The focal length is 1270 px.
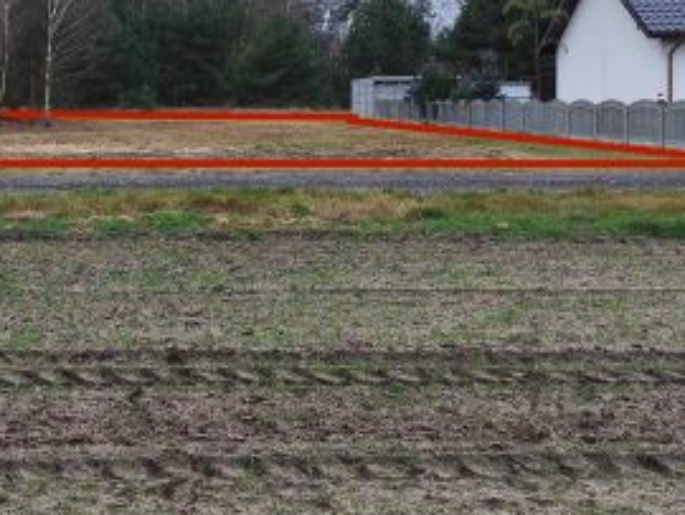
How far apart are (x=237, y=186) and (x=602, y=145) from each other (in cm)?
1758

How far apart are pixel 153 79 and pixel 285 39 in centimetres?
807

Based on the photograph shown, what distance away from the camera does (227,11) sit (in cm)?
7262

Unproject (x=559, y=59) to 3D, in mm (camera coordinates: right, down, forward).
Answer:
(8192, -7576, 49307)

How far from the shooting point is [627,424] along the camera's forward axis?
6240mm

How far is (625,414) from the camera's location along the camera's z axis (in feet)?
21.0

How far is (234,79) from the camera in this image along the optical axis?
7087 centimetres

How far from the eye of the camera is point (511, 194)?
55.8 ft

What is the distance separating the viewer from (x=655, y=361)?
7.55m

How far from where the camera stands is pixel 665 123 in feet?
104

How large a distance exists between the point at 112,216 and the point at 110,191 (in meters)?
2.75

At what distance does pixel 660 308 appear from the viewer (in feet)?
30.5

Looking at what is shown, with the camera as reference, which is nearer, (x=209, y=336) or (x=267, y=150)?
(x=209, y=336)

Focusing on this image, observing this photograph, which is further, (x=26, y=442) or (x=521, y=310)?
(x=521, y=310)

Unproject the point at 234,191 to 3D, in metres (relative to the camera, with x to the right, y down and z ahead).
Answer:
(-1.43, -0.88, 16.76)

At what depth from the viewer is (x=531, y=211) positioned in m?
15.3

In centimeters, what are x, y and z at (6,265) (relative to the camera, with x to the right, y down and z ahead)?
(-302, 8, 1119)

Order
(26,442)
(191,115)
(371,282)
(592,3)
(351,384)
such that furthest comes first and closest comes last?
(191,115)
(592,3)
(371,282)
(351,384)
(26,442)

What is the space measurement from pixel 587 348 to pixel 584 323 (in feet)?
2.77

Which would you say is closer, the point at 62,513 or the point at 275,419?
the point at 62,513

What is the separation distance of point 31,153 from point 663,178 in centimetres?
1603

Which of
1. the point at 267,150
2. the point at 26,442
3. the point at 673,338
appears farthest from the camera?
the point at 267,150

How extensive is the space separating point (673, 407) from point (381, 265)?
16.5ft
